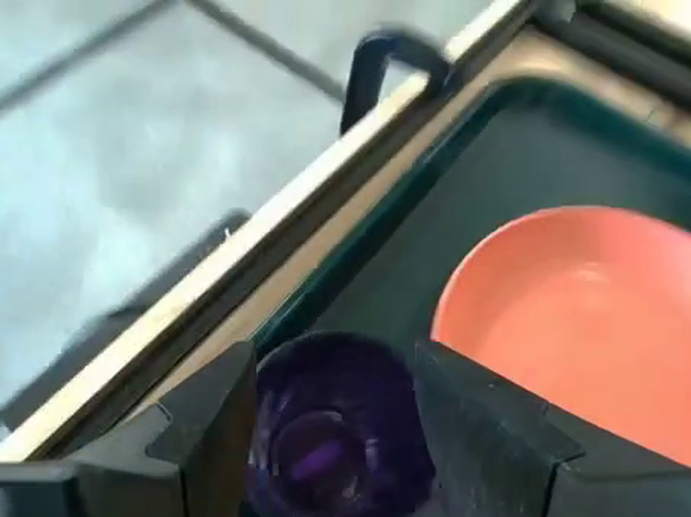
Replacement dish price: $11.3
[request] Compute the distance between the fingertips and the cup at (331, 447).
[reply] My estimate: 195 millimetres.
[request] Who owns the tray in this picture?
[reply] I can't tell who owns the tray from a photo.
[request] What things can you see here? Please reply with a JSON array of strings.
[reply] ["robot gripper", "dark purple cup", "orange-pink bowl", "dark green tray", "black handle", "tiled floor"]
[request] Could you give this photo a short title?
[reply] Gripper Above a Tray
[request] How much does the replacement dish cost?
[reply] $11.3
